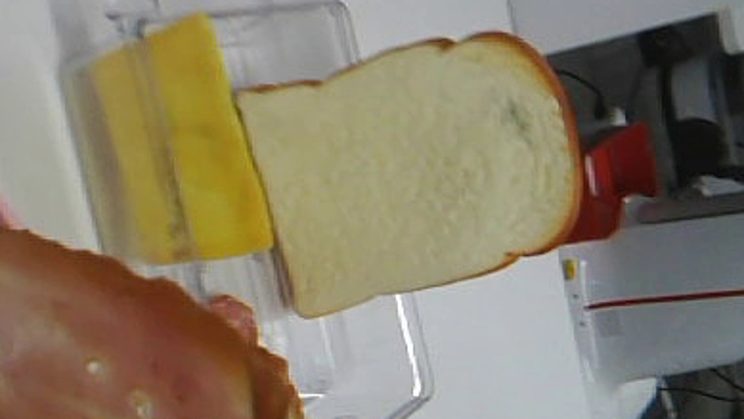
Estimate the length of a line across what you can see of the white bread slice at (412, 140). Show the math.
Real size: about 9.7 cm
Edge pixels: (389, 53), (451, 280)
Size in pixels = sqrt((451 - 389)^2 + (280 - 53)^2) = 235 px
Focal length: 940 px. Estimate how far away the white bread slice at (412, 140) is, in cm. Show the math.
Distance = focal length * real size / size in pixels = 940 * 9.7 / 235 = 38.8 cm
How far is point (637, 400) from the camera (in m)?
2.177
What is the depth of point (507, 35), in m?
0.376
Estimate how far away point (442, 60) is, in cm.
37.9
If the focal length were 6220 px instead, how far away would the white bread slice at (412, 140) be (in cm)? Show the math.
Distance = focal length * real size / size in pixels = 6220 * 9.7 / 235 = 256.7 cm
